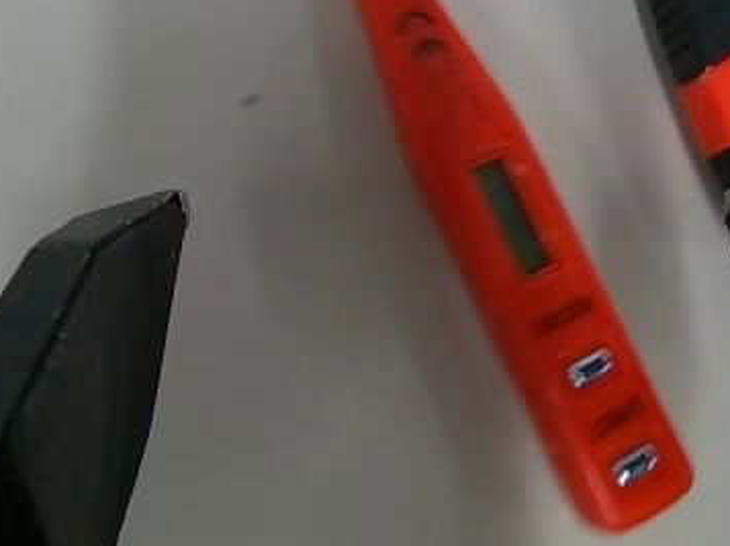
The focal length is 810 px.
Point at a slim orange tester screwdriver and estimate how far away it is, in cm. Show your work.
Pixel: (614, 450)
Edge pixels: (415, 176), (520, 125)
Apparent size = sqrt((520 - 415)^2 + (176 - 125)^2) = 117 px
Real size ≈ 1.8 cm
Distance = focal length * real size / apparent size = 810 * 1.8 / 117 = 12.5 cm
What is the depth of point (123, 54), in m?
0.115
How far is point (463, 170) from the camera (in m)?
0.119
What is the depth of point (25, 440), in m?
0.060
